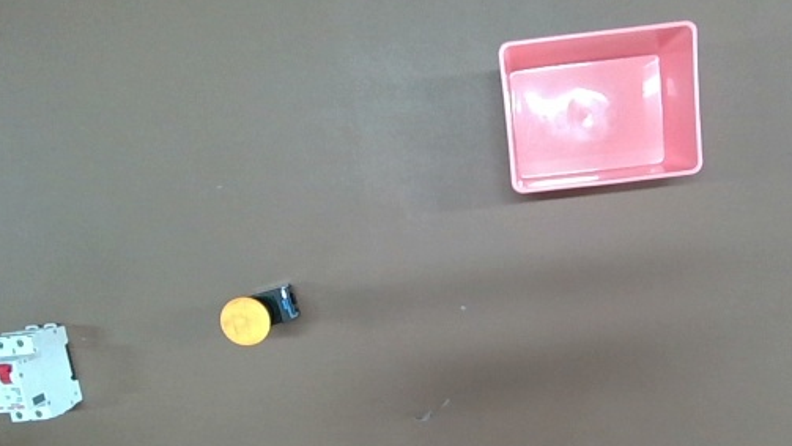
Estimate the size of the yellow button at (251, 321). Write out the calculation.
True size ≈ 3.8 cm
Endpoints: (221, 321), (270, 321)
Size in pixels = 270 - 221 = 49 px
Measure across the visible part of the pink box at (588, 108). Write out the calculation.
True size ≈ 15.0 cm
Endpoints: (506, 118), (697, 97)
Size in pixels = √((697 - 506)² + (118 - 97)²) = 192 px
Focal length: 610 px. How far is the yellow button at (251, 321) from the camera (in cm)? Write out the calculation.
Depth = focal length × true size / size in pixels = 610 × 3.8 / 49 = 47.3 cm
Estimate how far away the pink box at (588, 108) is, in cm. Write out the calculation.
Depth = focal length × true size / size in pixels = 610 × 15.0 / 192 = 47.7 cm
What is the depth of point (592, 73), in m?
0.51
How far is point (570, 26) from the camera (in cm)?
50.3
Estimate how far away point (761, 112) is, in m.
0.52
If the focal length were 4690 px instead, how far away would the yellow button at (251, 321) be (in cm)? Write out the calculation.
Depth = focal length × true size / size in pixels = 4690 × 3.8 / 49 = 363.7 cm
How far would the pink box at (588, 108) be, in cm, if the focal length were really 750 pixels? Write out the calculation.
Depth = focal length × true size / size in pixels = 750 × 15.0 / 192 = 58.6 cm
